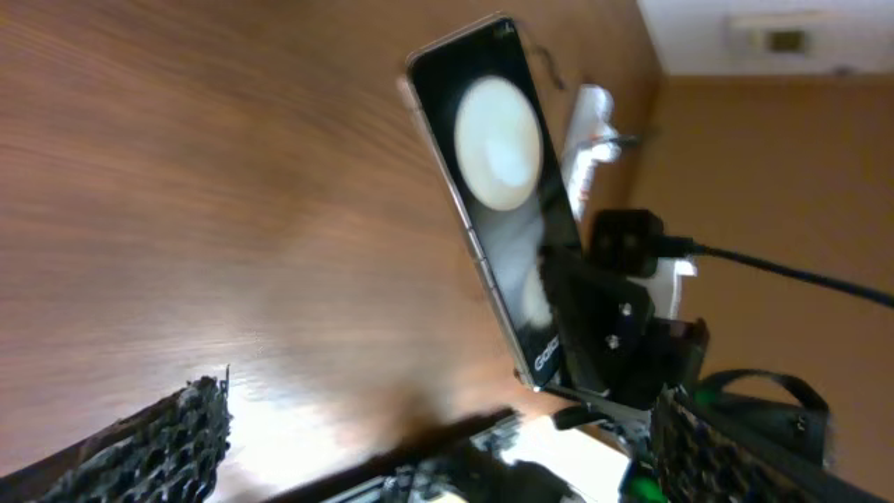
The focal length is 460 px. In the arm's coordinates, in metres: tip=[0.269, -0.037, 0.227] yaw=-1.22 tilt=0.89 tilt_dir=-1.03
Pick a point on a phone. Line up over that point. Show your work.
Phone: at (467, 83)
Spot straight below the gripper: (95, 224)
Error right in the image ≈ 0.088 m
Error up in the image ≈ 0.070 m
Image right, in the arm's axes = (cos(yaw), sin(yaw)) = (cos(-1.22), sin(-1.22)) = (0.344, -0.939)
Image up, in the arm's axes = (-sin(yaw), cos(yaw)) = (0.939, 0.344)
Move = error right * image right + error up * image up = 0.088 * (0.344, -0.939) + 0.070 * (0.939, 0.344) = (0.096, -0.059) m
Target = tip + move = (0.269, -0.037) + (0.096, -0.059) = (0.365, -0.096) m
Distance to move = sqrt(0.096^2 + (-0.059)^2) = 0.113 m
Lined up before the move (within 0.02 m)? 0.113 >= 0.02, so no
